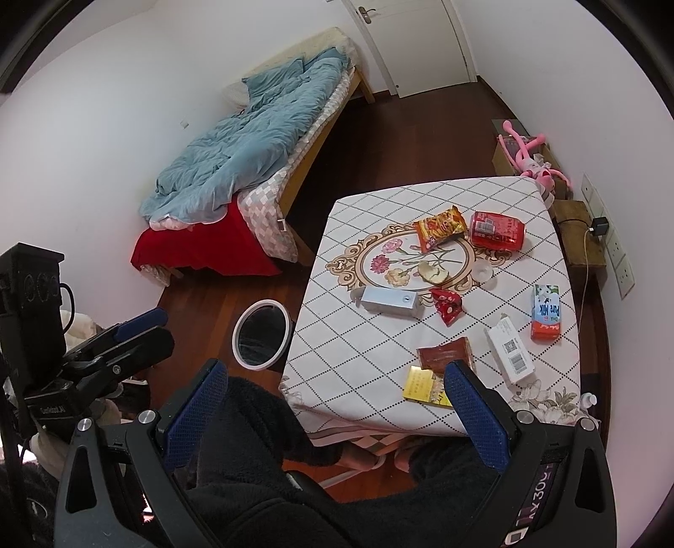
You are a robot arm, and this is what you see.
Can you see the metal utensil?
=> no
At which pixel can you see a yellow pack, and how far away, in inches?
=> <421, 386>, 15.0 inches
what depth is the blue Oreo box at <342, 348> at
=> I can't find the blue Oreo box in this picture.
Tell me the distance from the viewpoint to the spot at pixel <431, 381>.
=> 14.9 inches
